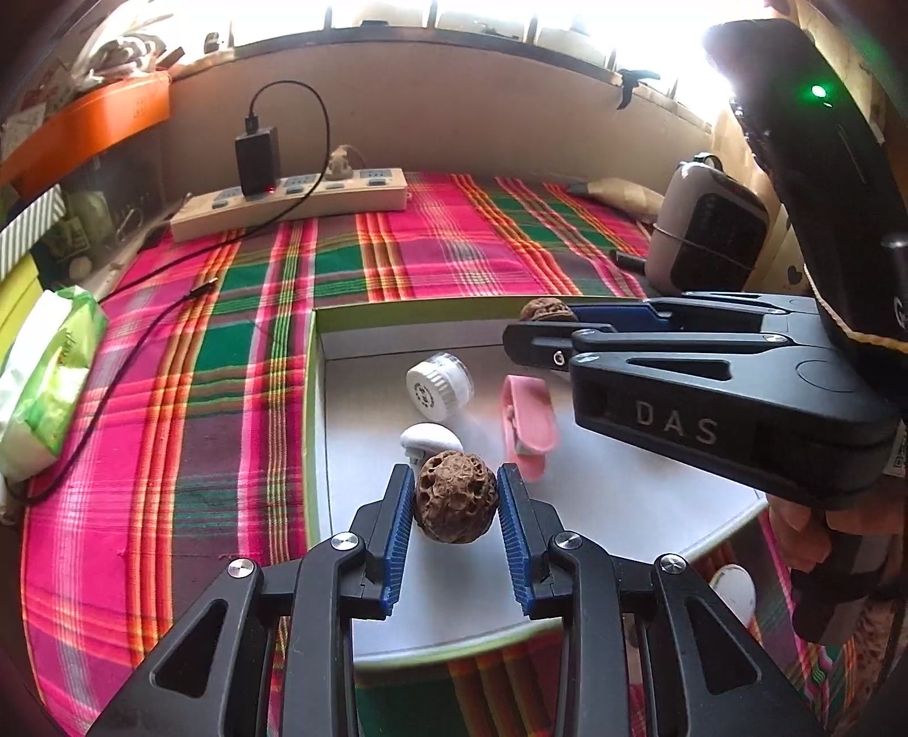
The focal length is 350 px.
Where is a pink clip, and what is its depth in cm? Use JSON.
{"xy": [528, 423], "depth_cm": 13.9}
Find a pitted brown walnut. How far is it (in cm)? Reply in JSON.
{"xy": [455, 496], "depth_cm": 10.1}
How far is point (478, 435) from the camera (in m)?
0.16
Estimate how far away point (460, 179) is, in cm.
39.9
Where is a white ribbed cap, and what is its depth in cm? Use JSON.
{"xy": [438, 386], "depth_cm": 14.2}
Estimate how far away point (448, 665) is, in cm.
9.7
